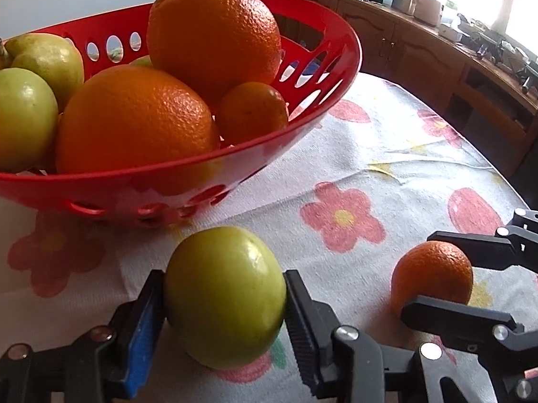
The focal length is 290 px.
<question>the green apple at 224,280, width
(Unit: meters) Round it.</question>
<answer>Approx. 0.04 meters.</answer>
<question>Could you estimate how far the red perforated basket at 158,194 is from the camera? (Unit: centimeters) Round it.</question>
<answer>Approx. 9 centimeters.</answer>
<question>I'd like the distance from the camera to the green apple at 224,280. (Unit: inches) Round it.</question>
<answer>Approx. 4 inches.</answer>
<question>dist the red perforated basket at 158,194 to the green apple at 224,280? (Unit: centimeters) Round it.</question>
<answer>Approx. 3 centimeters.</answer>
